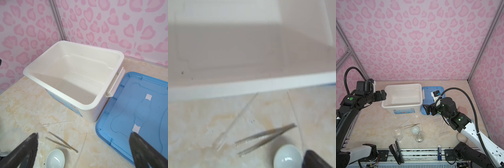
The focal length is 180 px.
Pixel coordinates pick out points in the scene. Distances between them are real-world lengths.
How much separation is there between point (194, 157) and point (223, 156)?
5.5 centimetres

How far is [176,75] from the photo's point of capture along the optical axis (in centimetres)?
32.9

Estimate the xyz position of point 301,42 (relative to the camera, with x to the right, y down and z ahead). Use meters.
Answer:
(0.097, -0.082, 0.393)

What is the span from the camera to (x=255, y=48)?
0.403 metres

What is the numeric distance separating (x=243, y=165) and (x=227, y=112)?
0.319 ft

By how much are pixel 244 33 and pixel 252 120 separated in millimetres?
172

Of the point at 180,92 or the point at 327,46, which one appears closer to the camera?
the point at 180,92

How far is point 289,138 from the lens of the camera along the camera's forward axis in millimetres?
426

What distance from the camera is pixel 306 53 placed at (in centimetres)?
38.4

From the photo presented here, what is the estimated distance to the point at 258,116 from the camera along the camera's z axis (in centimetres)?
39.9

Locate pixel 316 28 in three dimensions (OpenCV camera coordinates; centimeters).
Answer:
(11.5, -9.8, 35.4)

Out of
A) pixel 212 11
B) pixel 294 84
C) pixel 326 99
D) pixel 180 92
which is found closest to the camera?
pixel 180 92

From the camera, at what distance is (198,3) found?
0.352 m

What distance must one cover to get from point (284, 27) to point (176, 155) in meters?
0.340

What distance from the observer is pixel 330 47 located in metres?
0.337

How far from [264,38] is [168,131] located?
0.269 meters

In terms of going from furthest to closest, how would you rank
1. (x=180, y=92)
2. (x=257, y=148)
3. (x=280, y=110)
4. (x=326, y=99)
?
1. (x=326, y=99)
2. (x=280, y=110)
3. (x=257, y=148)
4. (x=180, y=92)

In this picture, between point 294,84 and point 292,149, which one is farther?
point 292,149

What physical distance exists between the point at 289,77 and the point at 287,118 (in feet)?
0.706

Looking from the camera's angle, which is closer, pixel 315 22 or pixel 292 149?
pixel 315 22

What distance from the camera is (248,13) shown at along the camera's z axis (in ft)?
1.320

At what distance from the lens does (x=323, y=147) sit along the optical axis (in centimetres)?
46.1

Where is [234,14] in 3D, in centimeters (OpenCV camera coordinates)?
(-4.0, -14.4, 38.7)
